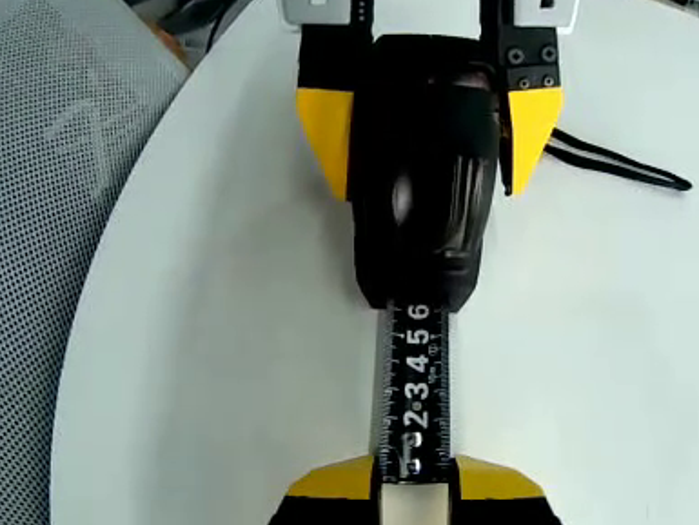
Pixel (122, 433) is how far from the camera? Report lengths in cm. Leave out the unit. 13.8
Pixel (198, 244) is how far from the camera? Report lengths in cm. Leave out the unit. 18.3
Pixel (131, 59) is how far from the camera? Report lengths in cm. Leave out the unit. 24.5
